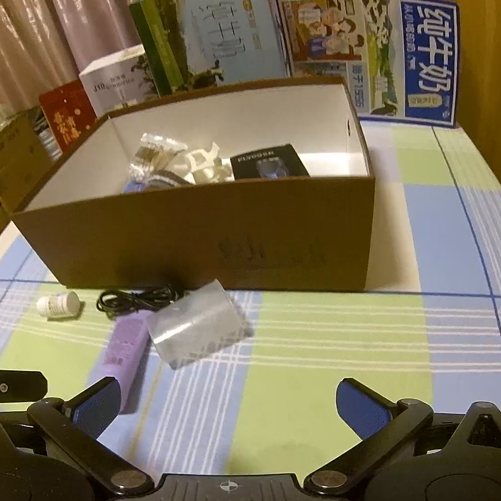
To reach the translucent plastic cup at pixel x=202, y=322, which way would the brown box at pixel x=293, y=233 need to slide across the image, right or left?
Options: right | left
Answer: left
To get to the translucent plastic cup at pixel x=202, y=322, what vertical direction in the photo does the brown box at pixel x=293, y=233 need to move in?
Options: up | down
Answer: down
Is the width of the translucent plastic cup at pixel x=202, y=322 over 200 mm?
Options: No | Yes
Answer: No
